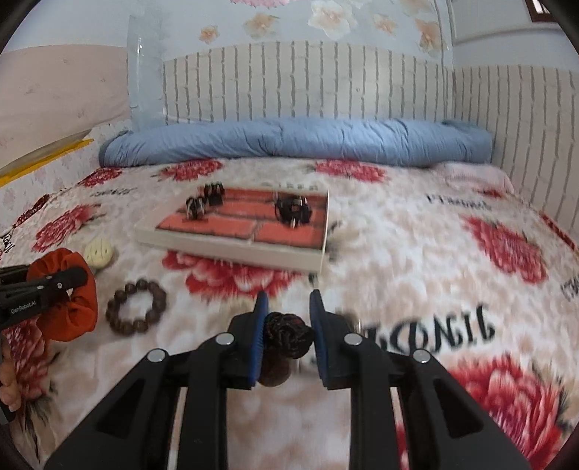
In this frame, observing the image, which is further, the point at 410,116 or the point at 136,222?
the point at 410,116

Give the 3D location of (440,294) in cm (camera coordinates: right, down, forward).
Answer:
(20.8, 8.2, 25.6)

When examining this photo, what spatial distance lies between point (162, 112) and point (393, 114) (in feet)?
4.707

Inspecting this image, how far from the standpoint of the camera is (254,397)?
157 mm

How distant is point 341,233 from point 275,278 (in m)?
0.160

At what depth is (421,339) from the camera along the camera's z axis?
0.203m

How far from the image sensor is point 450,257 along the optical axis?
12.72 inches

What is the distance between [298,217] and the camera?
424 mm

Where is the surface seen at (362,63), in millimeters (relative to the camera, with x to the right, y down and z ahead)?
(415, -965, 975)

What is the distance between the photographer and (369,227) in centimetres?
41.0

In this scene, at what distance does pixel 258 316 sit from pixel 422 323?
0.221 m

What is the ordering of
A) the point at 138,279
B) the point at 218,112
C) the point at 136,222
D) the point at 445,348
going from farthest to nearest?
the point at 218,112 → the point at 136,222 → the point at 138,279 → the point at 445,348

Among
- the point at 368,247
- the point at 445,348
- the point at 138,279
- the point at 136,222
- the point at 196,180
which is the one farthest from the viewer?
the point at 196,180

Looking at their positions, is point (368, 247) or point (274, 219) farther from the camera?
point (274, 219)

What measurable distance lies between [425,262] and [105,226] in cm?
66.0

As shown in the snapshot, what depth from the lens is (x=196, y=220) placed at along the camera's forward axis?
0.432 meters

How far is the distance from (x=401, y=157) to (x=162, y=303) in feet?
3.028

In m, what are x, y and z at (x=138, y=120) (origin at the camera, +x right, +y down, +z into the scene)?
(-1.012, -0.774, 1.153)

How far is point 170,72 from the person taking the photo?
1.021 meters

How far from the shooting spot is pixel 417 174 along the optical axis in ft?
2.520

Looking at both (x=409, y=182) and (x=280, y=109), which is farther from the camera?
(x=280, y=109)

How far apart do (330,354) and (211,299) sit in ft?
0.741

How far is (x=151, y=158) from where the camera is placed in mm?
886
